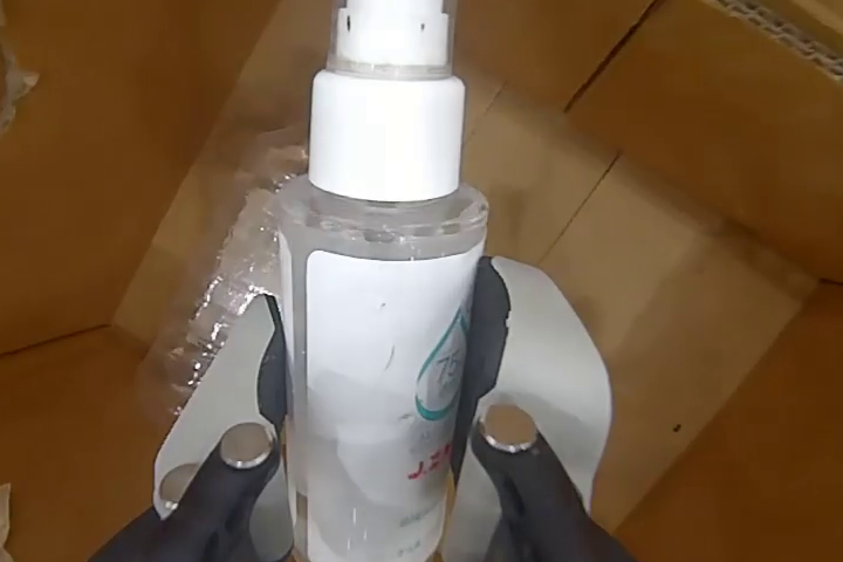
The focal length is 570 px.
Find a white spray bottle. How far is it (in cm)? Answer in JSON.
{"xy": [381, 233], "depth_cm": 9.8}
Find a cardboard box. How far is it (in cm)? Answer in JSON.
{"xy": [807, 61], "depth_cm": 11.3}
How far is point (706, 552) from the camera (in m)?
0.23
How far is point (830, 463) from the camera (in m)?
0.19
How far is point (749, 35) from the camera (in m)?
0.12
